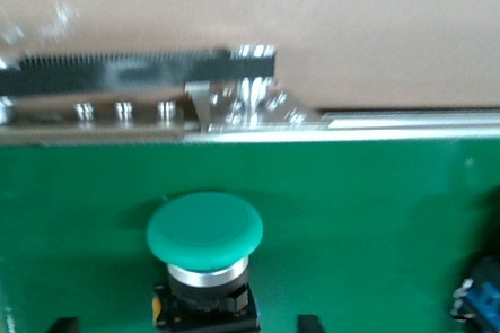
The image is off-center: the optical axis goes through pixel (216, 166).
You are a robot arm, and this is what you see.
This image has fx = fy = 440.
Please state where the green-capped button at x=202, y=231 is relative to the camera as three numbers (x, y, z) in centimeters, using axes x right, y down, z forward.
-0.5, 2.3, 15.3

